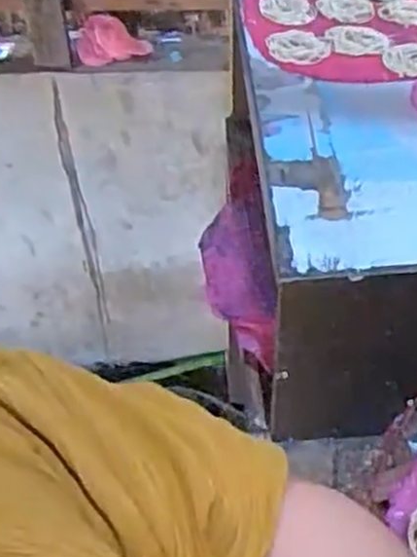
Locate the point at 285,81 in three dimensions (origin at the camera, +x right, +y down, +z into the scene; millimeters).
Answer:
(85, -218, 818)

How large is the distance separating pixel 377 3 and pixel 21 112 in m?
0.674

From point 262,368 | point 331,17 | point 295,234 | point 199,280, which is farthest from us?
point 199,280

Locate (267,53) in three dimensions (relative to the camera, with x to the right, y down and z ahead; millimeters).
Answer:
(69, -265, 868)

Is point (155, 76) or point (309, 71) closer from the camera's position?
point (309, 71)

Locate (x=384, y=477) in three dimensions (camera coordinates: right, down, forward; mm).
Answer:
(120, 134, 525)

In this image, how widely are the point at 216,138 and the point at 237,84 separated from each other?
184 mm

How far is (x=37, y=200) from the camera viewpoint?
1.476m

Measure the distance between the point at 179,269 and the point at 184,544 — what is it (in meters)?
1.262

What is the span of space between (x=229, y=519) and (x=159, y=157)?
1.096 m

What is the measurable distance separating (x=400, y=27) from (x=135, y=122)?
0.567 meters

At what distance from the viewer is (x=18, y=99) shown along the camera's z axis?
1.312 metres

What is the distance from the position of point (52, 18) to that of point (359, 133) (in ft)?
2.198

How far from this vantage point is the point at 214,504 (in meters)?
0.333

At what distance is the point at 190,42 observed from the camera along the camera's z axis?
1315 mm

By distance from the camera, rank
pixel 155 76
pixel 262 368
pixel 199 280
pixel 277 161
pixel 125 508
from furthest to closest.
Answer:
pixel 199 280 > pixel 155 76 > pixel 262 368 > pixel 277 161 > pixel 125 508

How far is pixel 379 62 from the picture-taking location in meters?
0.848

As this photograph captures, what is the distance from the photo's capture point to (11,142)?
138.0cm

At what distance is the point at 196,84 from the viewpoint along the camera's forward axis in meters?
1.269

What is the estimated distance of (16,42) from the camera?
1.320 meters

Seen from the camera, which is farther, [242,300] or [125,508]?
[242,300]

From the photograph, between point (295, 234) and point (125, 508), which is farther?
point (295, 234)

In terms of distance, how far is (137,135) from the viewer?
135.5cm
